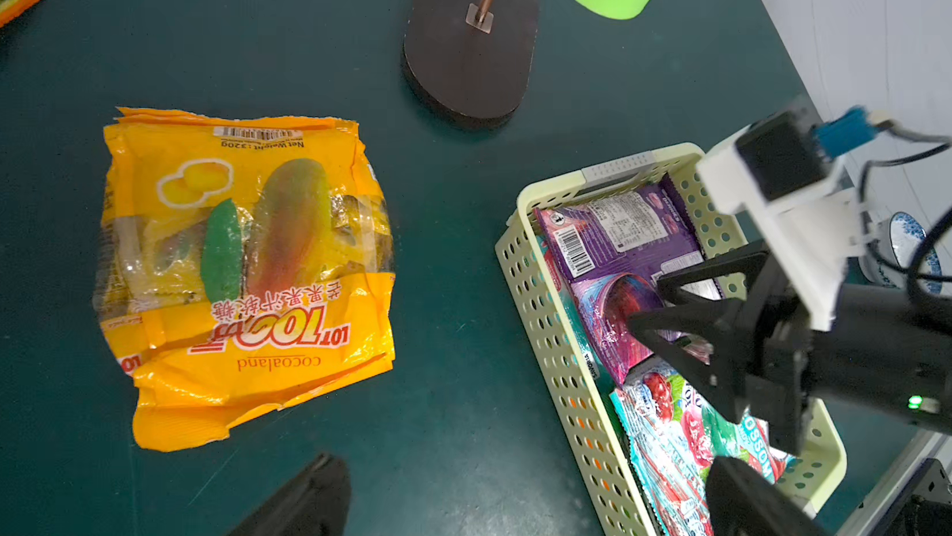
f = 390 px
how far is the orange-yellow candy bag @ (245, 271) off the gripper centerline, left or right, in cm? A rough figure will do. 16 cm to the left
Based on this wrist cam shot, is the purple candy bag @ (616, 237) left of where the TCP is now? no
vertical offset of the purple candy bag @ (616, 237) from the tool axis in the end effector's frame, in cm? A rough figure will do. 4 cm down
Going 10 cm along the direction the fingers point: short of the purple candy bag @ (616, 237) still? yes
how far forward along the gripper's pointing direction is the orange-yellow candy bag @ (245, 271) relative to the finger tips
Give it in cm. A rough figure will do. 13 cm
